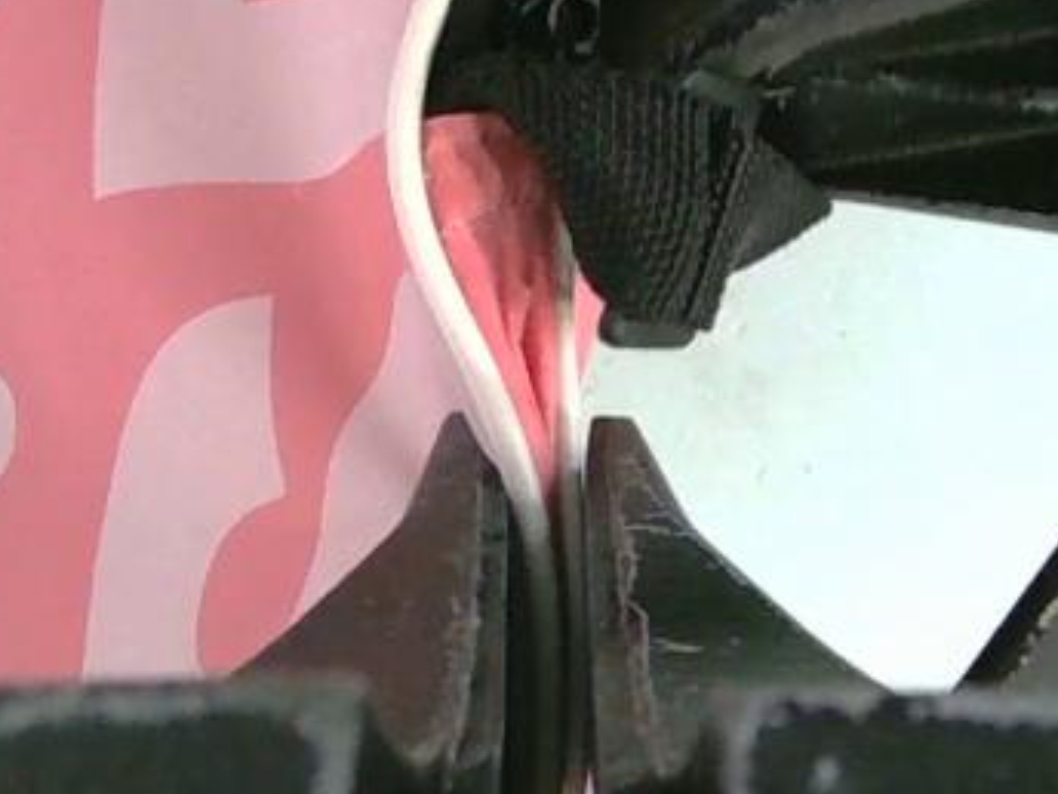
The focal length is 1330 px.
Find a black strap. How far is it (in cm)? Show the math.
Location: (678, 192)
Opposite edges: (562, 210), (736, 88)
Span in the image = √((736 − 562)² + (210 − 88)²) = 213 px
Actual span ≈ 2.0 cm
Distance = focal length × actual span / span in the image = 1330 × 2.0 / 213 = 12.5 cm
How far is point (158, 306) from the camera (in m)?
0.18
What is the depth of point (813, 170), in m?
0.14
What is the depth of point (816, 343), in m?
0.31
